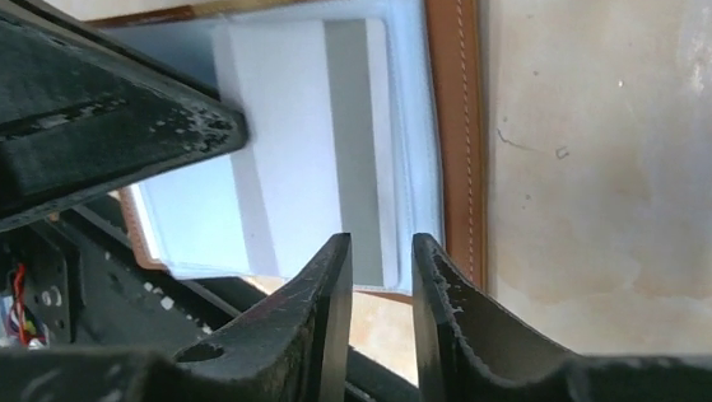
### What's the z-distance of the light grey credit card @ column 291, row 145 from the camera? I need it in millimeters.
169 millimeters

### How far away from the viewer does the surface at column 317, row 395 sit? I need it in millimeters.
97 millimeters

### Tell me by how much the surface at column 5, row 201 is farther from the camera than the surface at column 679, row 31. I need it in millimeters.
44 millimeters

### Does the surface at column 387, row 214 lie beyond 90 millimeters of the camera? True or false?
true

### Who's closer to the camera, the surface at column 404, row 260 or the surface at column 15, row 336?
the surface at column 404, row 260

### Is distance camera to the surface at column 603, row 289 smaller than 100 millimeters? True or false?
false

